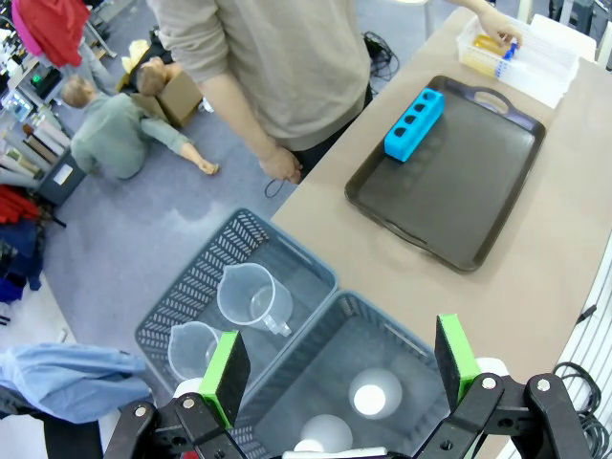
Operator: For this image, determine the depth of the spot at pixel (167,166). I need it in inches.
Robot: 83.8 inches
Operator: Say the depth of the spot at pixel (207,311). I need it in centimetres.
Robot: 63.9 centimetres
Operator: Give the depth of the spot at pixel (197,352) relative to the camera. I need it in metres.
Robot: 0.567 metres
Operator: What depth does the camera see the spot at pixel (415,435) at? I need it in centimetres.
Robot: 45.9 centimetres
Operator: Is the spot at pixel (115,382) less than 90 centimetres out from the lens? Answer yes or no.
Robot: no
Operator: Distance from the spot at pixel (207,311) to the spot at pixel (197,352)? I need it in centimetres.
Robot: 9.4 centimetres
